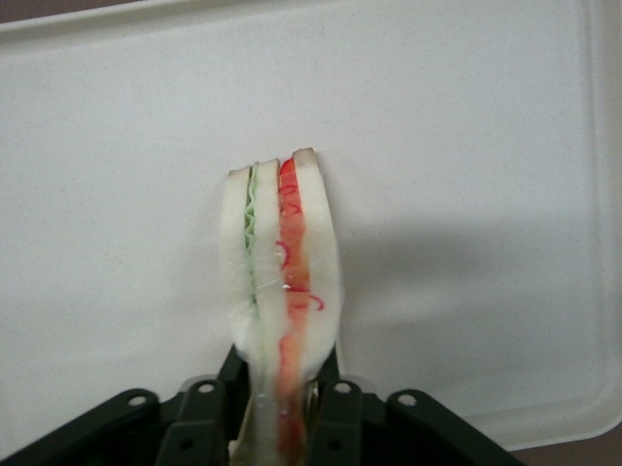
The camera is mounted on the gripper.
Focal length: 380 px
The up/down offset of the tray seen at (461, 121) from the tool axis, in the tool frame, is 106 mm up.
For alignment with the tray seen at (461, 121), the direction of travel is right.
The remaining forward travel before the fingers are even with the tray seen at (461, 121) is 52 mm.
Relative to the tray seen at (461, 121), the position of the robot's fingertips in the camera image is lower.
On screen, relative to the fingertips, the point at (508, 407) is lower.
